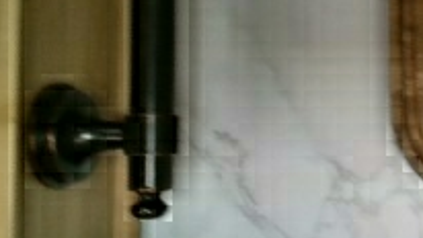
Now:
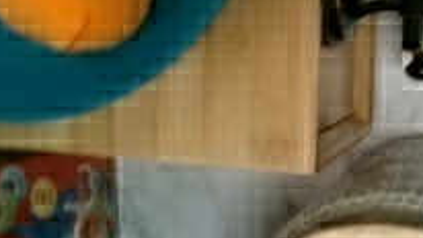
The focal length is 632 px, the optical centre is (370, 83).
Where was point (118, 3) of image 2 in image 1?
out of view
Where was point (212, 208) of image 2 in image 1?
out of view
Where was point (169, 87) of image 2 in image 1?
out of view
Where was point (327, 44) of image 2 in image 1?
[49, 187]
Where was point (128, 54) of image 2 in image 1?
out of view
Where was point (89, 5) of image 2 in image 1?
out of view
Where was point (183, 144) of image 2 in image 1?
out of view
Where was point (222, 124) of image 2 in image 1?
out of view
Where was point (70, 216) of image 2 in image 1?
out of view
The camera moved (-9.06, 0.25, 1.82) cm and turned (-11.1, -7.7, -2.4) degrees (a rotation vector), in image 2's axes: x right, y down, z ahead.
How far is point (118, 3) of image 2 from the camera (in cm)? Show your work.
Same point in image 1: out of view, so can't triangulate
Depth by eye ≈ 24.0 cm
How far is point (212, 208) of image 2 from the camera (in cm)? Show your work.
Same point in image 1: out of view, so can't triangulate
Depth by eye ≈ 43.1 cm
